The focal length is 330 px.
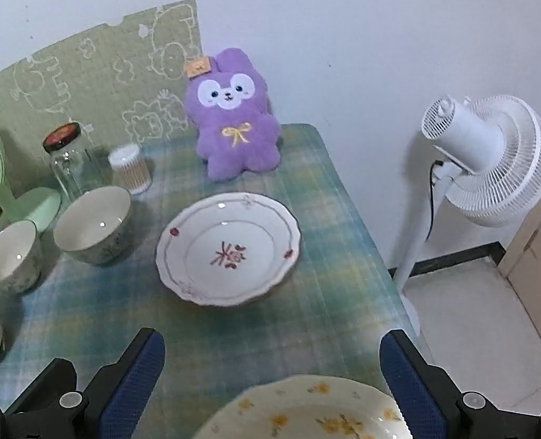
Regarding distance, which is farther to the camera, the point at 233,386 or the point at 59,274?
the point at 59,274

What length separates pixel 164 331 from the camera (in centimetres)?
33.7

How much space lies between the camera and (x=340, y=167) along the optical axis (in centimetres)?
74.4

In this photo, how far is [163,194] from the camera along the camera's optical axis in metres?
0.512

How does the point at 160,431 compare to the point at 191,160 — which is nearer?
the point at 160,431

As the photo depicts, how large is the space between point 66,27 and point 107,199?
33.0 cm

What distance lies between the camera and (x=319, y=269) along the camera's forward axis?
1.245 ft

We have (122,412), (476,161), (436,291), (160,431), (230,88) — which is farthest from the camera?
(436,291)

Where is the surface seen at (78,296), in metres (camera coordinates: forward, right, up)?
(0.380, -0.264, -0.101)

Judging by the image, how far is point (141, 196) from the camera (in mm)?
516

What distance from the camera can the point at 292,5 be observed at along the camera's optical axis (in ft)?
1.555

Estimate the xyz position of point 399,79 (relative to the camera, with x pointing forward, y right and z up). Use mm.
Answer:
(602, 268, 300)

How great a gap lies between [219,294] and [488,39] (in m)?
0.771

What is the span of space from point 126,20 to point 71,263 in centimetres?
40.8

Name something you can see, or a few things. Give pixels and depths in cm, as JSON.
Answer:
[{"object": "white floor fan", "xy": [479, 161], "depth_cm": 52.1}]

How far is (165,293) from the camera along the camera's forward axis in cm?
37.4

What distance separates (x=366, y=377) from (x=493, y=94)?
766 mm

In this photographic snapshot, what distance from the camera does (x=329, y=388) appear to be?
0.237 metres
